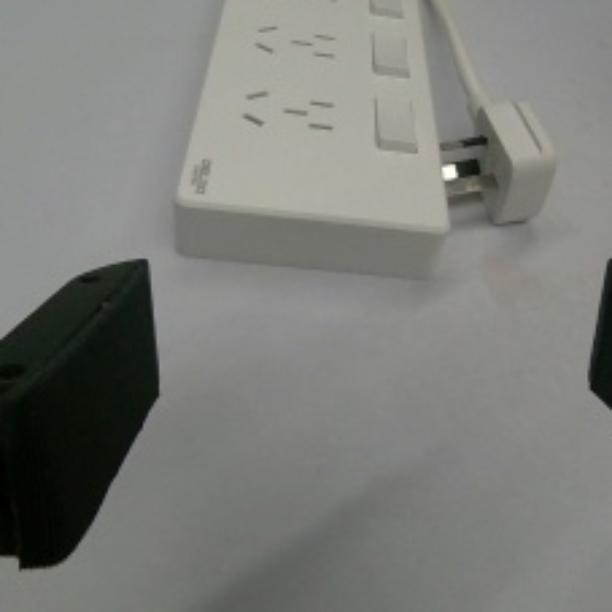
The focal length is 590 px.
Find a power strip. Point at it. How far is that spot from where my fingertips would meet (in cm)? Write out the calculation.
Where the fingertips would meet: at (389, 299), depth: about 11.2 cm
Power strip: at (311, 187), depth: about 18.5 cm
Ahead = object depth - fingertip depth = 18.5 - 11.2 = 7.3 cm
Right of the fingertips: about -1.8 cm
Down from the fingertips: about -3.4 cm
Total distance = sqrt(ahead^2 + right^2 + down^2) = sqrt(7.3^2 + (-1.8)^2 + (-3.4)^2) = 8.3 cm
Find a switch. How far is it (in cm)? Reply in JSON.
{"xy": [394, 109], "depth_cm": 21.0}
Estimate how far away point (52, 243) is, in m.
0.19
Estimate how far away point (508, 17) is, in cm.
31.3
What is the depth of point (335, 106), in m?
0.21
